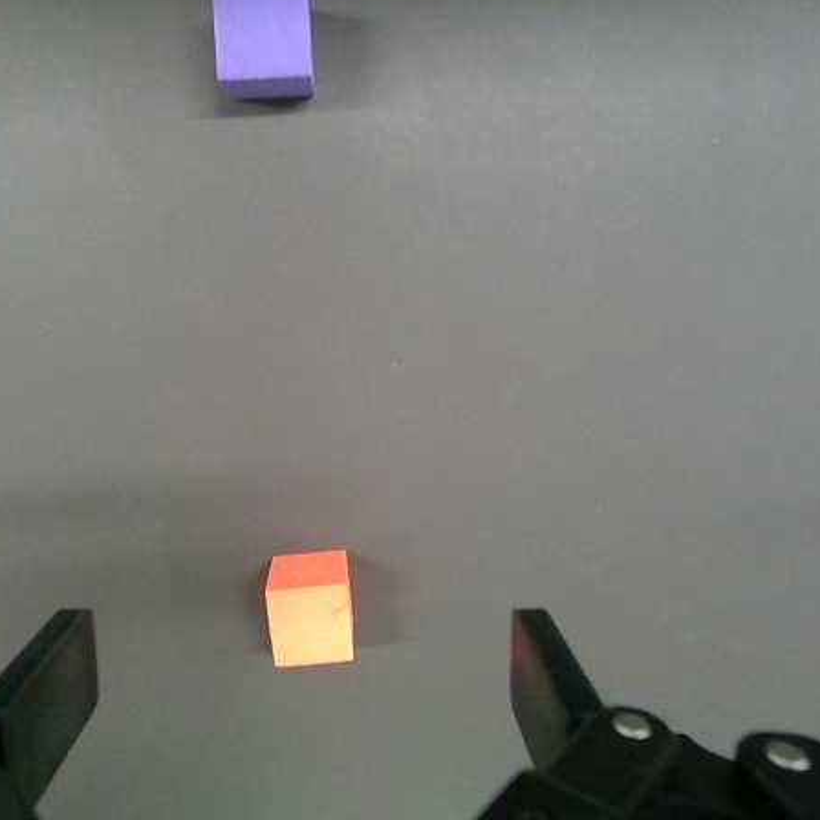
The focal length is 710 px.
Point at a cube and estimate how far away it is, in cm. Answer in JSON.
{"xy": [260, 13], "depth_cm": 45.1}
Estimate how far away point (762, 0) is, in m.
0.501
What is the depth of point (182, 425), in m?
0.558
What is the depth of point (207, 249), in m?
0.534
